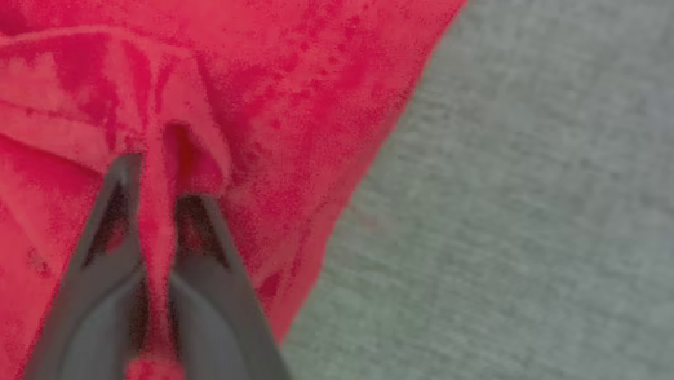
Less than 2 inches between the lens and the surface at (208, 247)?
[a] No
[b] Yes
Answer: a
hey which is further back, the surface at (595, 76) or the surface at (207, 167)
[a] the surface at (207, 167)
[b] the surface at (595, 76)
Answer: b
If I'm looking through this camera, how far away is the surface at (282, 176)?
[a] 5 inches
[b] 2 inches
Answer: a
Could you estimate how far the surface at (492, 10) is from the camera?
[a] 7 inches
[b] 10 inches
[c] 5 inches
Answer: c
